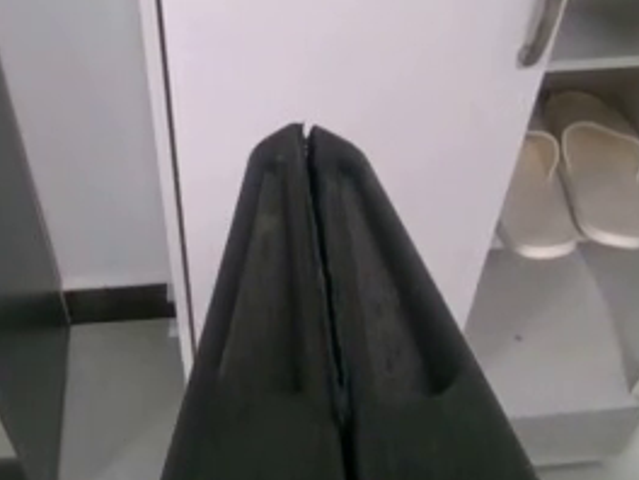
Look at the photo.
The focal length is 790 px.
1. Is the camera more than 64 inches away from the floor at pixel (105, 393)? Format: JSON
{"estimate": false}
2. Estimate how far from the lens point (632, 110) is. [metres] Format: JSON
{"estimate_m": 0.909}
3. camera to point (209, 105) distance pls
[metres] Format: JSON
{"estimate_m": 0.499}
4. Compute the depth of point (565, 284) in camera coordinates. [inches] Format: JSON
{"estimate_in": 41.5}
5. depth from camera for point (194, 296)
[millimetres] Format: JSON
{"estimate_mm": 649}
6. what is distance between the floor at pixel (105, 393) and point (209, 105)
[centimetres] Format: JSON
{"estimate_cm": 69.8}
